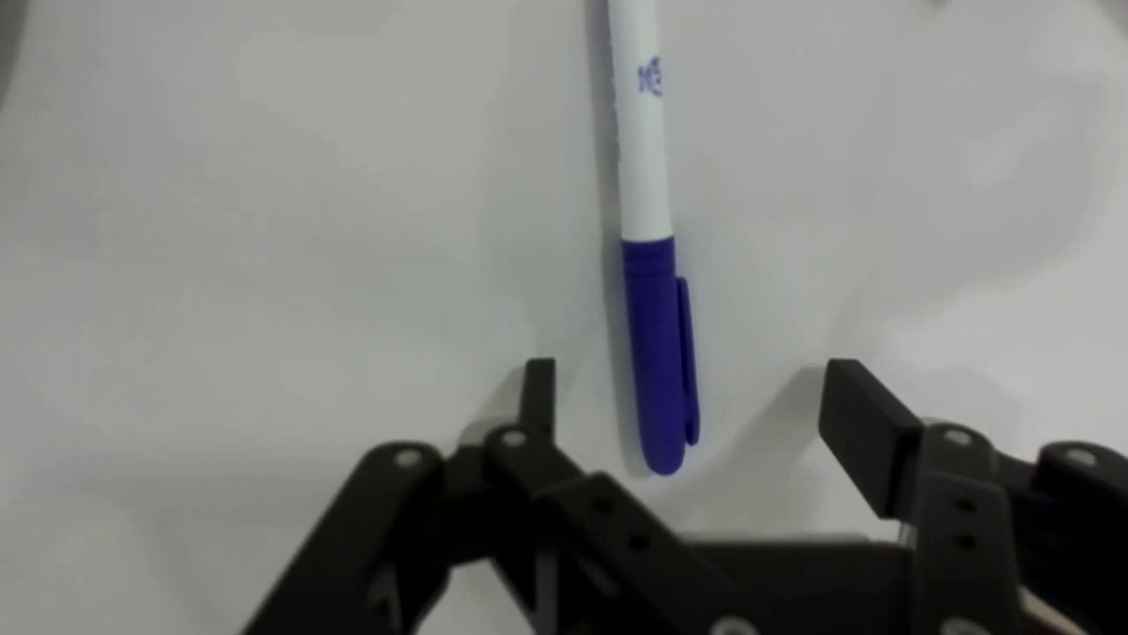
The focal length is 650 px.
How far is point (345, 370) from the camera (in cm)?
16.7
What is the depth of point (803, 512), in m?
0.186
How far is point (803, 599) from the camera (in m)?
0.085
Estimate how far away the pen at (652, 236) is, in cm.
14.7
